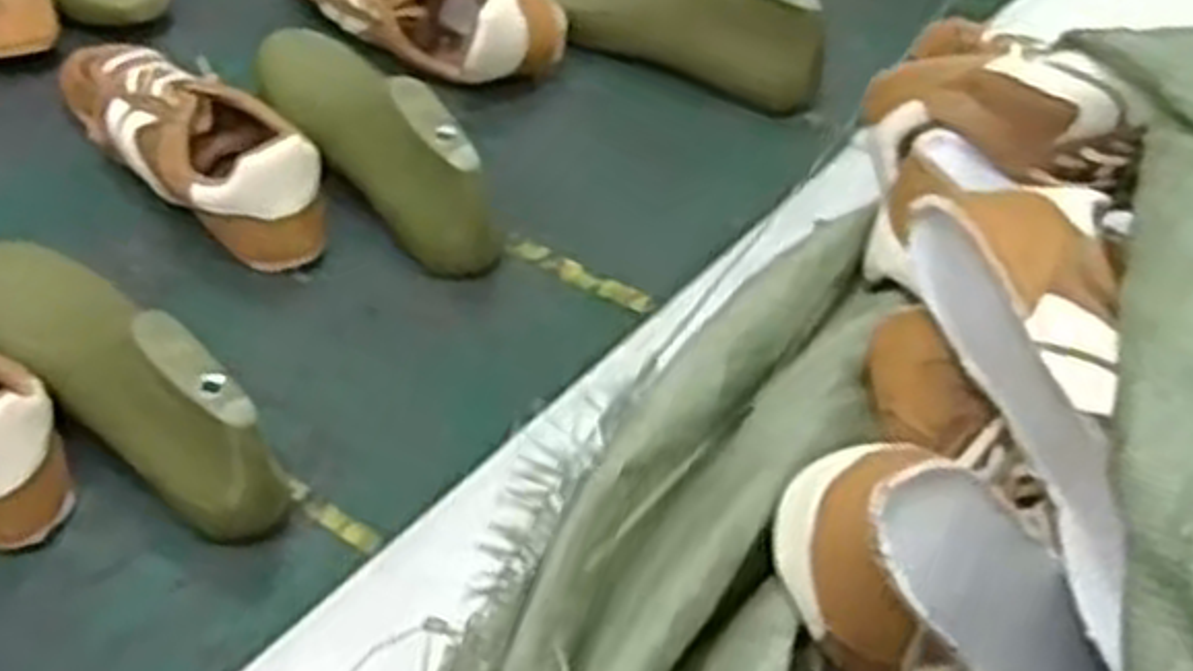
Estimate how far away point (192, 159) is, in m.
1.038
